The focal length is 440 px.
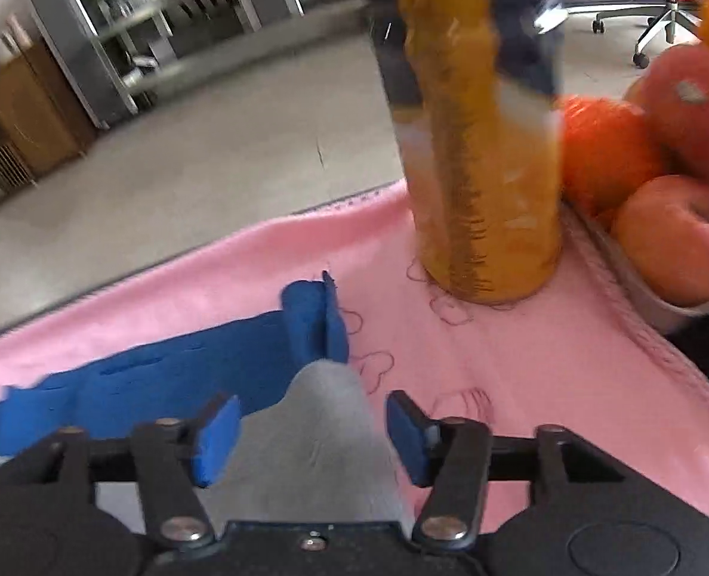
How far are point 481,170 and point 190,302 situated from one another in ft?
0.693

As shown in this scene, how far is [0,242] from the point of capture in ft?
4.897

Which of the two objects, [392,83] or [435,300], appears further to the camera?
[435,300]

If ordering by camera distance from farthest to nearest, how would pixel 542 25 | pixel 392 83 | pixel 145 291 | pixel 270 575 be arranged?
pixel 145 291 → pixel 392 83 → pixel 542 25 → pixel 270 575

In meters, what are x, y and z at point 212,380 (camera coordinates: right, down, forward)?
(-0.080, 0.053, 0.240)

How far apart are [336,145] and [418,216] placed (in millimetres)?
977

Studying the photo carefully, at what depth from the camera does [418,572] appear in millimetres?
48

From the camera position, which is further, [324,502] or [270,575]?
[324,502]

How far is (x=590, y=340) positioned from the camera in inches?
8.00

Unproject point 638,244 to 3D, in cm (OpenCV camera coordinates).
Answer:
(14.5, -2.3, 19.3)

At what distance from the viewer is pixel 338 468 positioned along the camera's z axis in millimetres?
182

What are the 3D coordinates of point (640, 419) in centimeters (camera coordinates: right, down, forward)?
(13.3, 5.9, 16.9)

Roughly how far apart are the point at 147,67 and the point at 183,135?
1.875 feet

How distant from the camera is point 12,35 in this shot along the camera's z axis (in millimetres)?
1319

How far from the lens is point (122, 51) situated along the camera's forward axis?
1638 mm

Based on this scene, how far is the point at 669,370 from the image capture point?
0.177m

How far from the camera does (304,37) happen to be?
5.870 ft

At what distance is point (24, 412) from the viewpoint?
248 mm

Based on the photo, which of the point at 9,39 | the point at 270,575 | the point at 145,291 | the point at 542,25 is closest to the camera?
the point at 270,575

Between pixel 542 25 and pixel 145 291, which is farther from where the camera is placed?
pixel 145 291

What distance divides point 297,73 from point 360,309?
163.9 cm

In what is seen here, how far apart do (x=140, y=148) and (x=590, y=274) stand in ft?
5.727

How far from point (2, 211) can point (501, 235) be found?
2.439 meters
